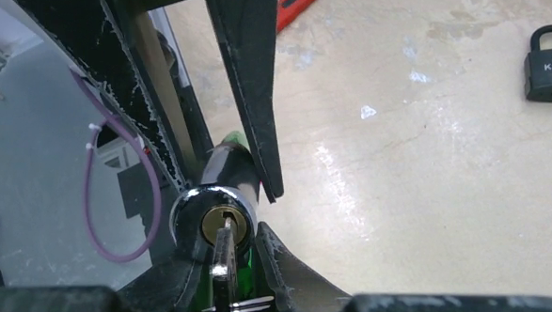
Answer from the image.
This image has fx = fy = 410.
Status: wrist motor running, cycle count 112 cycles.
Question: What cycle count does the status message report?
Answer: The status message reports a count of 112 cycles.

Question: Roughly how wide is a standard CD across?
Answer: About 12 centimetres

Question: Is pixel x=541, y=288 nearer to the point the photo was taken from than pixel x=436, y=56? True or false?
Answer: True

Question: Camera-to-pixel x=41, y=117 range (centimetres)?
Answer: 57.5

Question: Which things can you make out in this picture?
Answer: Black gripper fingers, a lock cylinder, a key, a purple cable, a black padlock

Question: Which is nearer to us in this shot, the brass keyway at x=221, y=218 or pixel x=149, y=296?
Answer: pixel x=149, y=296

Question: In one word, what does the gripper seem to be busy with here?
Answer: Unlocking

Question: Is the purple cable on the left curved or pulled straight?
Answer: Curved in a loop

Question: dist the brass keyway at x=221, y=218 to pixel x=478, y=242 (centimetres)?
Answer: 36.1

